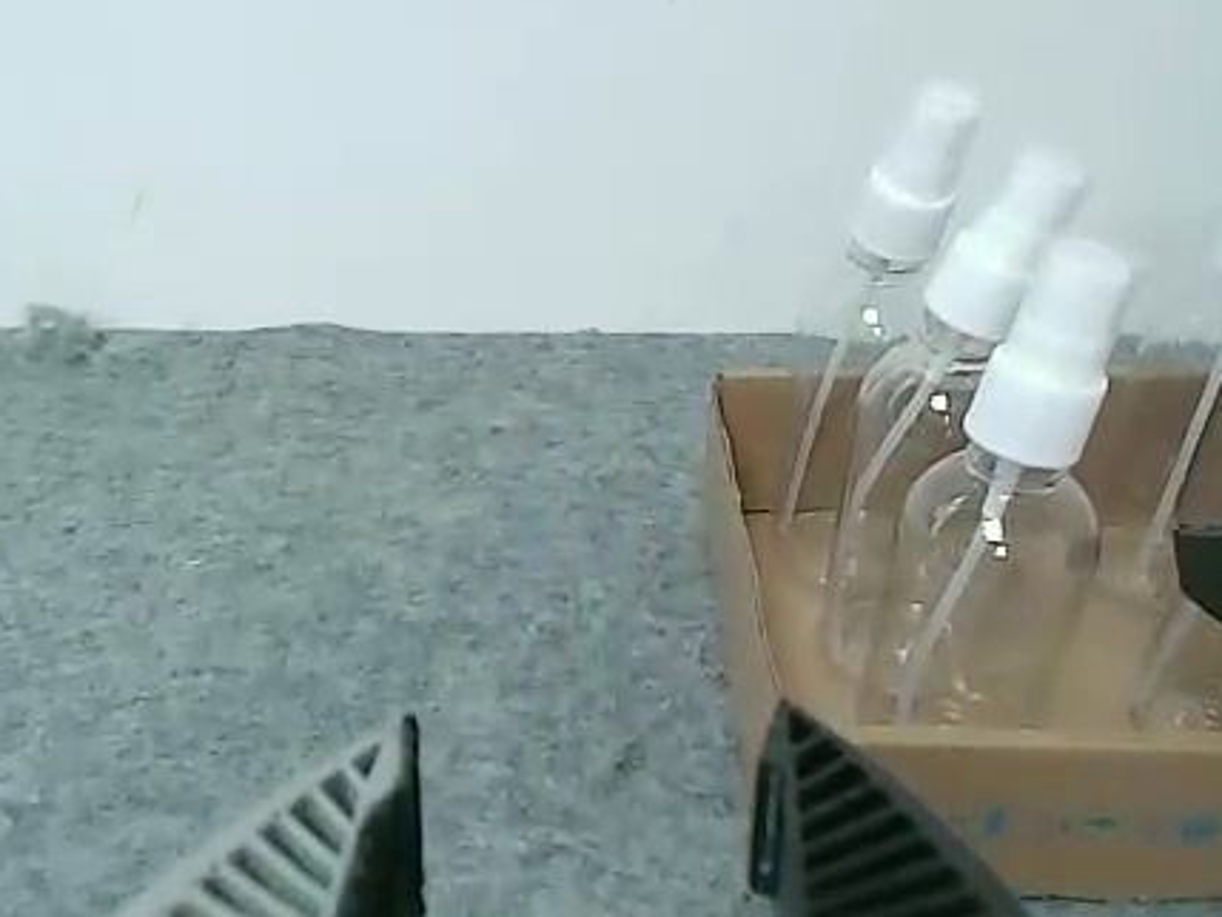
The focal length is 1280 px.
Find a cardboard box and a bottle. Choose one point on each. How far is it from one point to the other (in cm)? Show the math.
Cardboard box: at (1081, 807), depth ≈ 28.0 cm
Bottle: at (998, 536), depth ≈ 27.5 cm
Difference in the image plane ≈ 6.2 cm
Depth difference = 28.0 - 27.5 = 0.5 cm
Straight-line distance = √(difference in the image plane² + depth difference²) = √(6.2² + 0.5²) = 6.2 cm
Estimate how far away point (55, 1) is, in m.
0.457
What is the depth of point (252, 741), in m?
0.351
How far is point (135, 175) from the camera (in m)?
0.495
